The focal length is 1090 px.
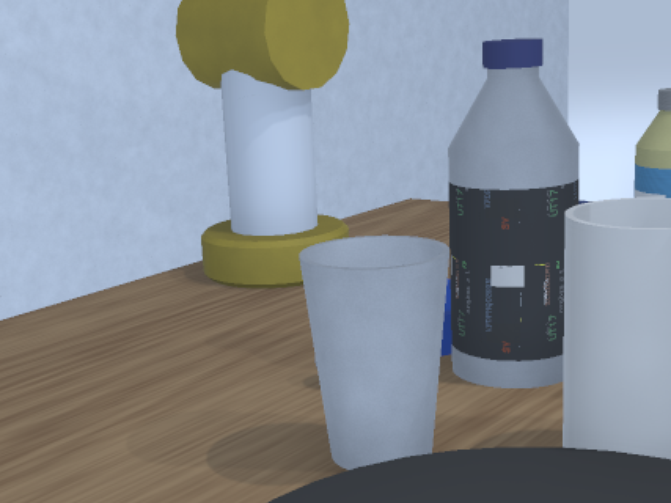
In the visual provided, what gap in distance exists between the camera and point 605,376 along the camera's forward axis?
439mm

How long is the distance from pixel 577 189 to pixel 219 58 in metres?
0.319

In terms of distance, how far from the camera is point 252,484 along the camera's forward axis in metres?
0.467

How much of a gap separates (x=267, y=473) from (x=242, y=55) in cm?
37.4

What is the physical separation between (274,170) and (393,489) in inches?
16.13

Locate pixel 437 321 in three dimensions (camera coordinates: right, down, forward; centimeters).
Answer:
(4.3, 3.0, 46.5)

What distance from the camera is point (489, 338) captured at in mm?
568

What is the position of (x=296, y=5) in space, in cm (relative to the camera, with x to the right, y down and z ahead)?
(-2.7, -17.0, 76.2)

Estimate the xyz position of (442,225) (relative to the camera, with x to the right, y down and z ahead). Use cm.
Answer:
(9.5, -2.3, 98.1)

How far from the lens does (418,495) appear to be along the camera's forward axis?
0.418 m

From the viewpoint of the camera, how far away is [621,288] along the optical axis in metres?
0.427

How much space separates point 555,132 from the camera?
550 millimetres

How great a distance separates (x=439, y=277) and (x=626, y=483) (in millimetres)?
110

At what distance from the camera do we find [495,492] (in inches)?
16.56

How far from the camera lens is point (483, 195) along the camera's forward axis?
0.552 metres

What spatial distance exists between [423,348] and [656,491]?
0.356 feet

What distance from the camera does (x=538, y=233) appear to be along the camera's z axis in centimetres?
55.1
